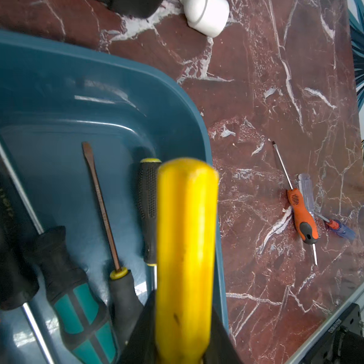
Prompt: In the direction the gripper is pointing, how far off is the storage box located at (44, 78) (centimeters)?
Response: 6.2 centimeters.

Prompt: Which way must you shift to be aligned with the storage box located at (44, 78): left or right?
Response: Left.

